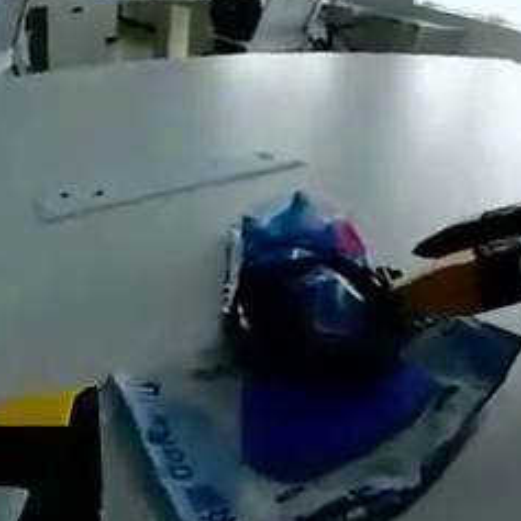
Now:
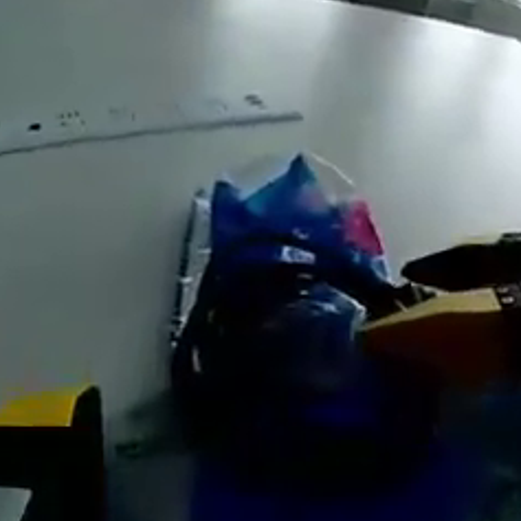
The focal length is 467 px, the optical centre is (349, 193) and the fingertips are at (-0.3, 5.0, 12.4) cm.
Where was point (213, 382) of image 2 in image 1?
[254, 331]
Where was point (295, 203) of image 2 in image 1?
[299, 224]
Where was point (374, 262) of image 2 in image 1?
[358, 259]
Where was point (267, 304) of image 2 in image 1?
[284, 279]
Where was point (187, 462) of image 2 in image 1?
[239, 379]
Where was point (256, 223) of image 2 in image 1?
[272, 239]
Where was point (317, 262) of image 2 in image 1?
[316, 256]
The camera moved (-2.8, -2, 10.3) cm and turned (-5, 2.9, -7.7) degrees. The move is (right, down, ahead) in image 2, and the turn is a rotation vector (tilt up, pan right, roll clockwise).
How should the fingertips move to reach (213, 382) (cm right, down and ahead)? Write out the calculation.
Match in image 1: (254, 331)
Lens distortion: too large to triangulate
Depth by eye ≈ 14.7 cm
Right of the camera ≈ -4.7 cm
Down from the camera ≈ 6.5 cm
From the fingertips = (right, down, depth) - fingertips = (-4.7, 6.5, 14.7) - (-0.3, 5.0, 12.4) = (-4.4, 1.5, 2.3) cm
Would closing now pinch that exact spot? no
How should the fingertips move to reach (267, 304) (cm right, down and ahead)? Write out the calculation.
Match in image 1: (284, 279)
Lens distortion: small
Corrected for the turn = (284, 279) rotated by (5, -2.9, 7.7) degrees = (252, 227)
Shift in y = 227 - 304 = -77 px
Pixels from centre = 227 - 193 = 34 px
Depth = (focal length * move down - pixels from centre * move ahead) / shift = (467 * (-2) - 34 * 10.3) / (-77) = (-934 - 350.2) / (-77) = -1284.2 / (-77) = 16.7 cm
Right of the camera ≈ -3.0 cm
Down from the camera ≈ 4.1 cm
From the fingertips = (right, down, depth) - fingertips = (-3.0, 4.1, 16.7) - (-0.3, 5.0, 12.4) = (-2.7, -0.9, 4.3) cm
Would closing now pinch that exact spot? no
